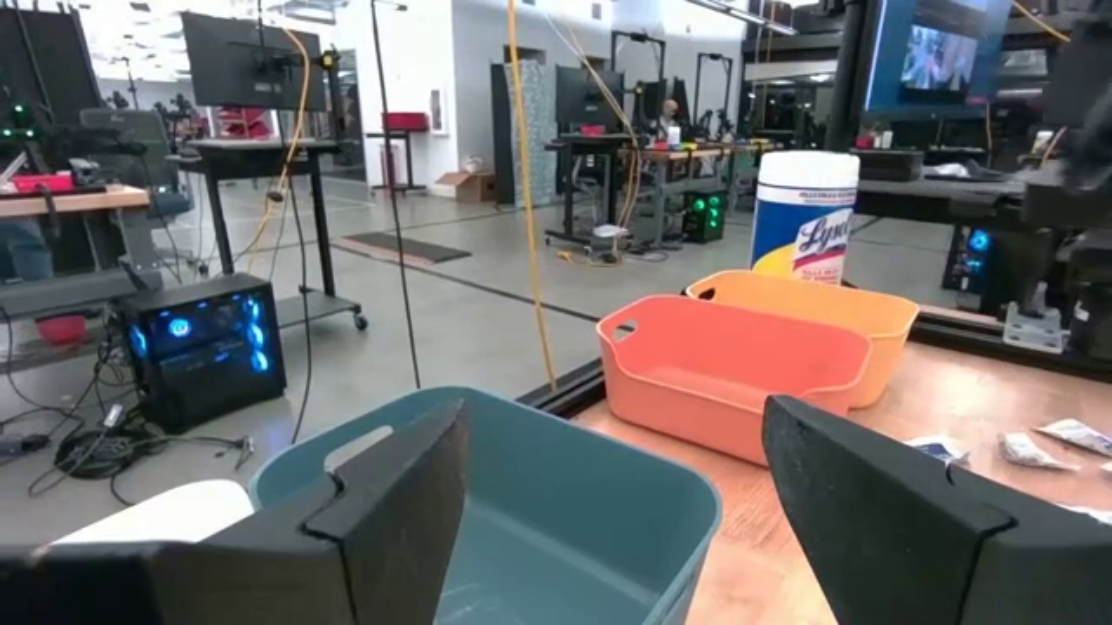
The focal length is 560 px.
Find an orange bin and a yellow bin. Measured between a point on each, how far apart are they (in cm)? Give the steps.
Orange bin: at (708, 356), depth ≈ 55.7 cm
Yellow bin: at (878, 315), depth ≈ 57.6 cm
Offset across the image ≈ 18.6 cm
Depth offset = 57.6 - 55.7 = 1.9 cm
Straight-line distance = √(offset across the image² + depth offset²) = √(18.6² + 1.9²) = 18.7 cm
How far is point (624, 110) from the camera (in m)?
4.353
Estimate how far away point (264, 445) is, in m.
1.742
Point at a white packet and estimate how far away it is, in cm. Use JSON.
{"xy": [1020, 452], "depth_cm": 44.4}
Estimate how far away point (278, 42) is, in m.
2.095
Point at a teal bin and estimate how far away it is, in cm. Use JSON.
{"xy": [588, 526], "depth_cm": 32.0}
